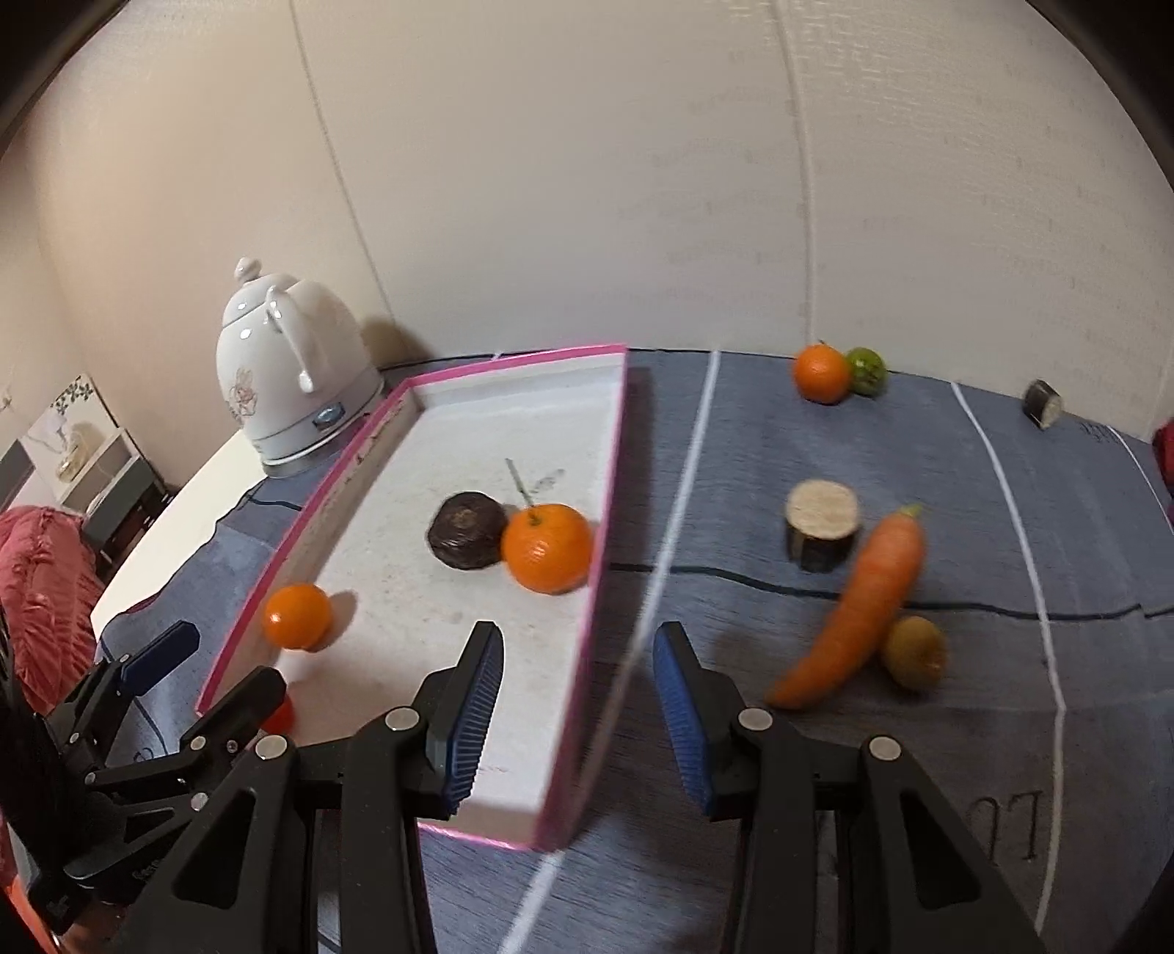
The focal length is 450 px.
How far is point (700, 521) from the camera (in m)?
0.21
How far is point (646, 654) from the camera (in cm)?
16.8
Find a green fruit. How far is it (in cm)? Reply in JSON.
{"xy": [870, 372], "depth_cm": 23.7}
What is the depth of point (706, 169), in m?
0.22
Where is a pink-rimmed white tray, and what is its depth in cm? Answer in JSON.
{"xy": [446, 432], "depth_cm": 31.9}
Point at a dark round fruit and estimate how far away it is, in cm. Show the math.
Position in the image: (467, 528)
Edges: (459, 569), (473, 492)
Apparent span = √((473 - 459)² + (569 - 492)²) = 78 px
Physical span ≈ 3.9 cm
Depth = focal length · physical span / apparent span = 450 · 3.9 / 78 = 22.5 cm
